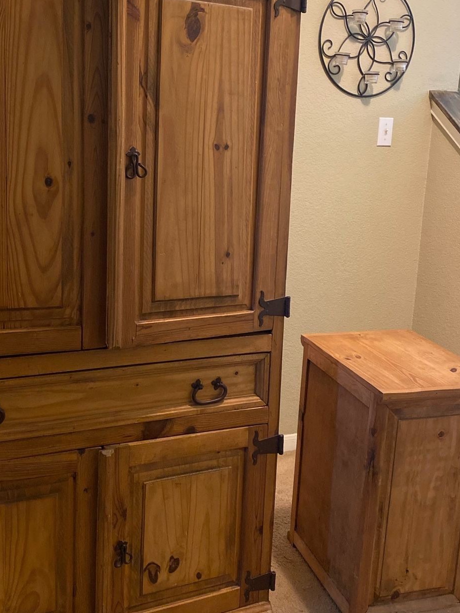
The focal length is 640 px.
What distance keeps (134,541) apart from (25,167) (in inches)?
37.6

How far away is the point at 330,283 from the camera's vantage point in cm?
272

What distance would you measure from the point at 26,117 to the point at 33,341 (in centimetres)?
49

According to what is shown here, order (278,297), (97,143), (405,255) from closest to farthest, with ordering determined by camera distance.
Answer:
(97,143) < (278,297) < (405,255)

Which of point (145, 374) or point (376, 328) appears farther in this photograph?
point (376, 328)

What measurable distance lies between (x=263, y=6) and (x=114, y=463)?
1.14 metres

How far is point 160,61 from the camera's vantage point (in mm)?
1384

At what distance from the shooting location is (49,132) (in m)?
1.34

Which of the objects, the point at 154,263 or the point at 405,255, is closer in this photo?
the point at 154,263

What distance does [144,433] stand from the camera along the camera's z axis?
159 centimetres

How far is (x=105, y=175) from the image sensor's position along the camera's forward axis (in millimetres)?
1407

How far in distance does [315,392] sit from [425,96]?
140 cm

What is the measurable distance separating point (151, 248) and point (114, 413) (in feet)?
1.35

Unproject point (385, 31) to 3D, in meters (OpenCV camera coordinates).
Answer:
(0.61, -1.09, 2.52)

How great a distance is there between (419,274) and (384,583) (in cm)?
138

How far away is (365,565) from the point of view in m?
1.83

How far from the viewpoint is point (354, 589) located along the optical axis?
1856 mm

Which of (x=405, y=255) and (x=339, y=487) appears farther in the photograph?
(x=405, y=255)

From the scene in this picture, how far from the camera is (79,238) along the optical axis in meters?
1.43

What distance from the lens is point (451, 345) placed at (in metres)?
2.71

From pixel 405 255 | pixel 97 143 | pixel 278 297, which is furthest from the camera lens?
pixel 405 255

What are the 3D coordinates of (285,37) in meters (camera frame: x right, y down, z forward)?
(0.13, -0.64, 1.51)

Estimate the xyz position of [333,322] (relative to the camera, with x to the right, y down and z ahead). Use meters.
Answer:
(0.43, 0.06, 2.77)
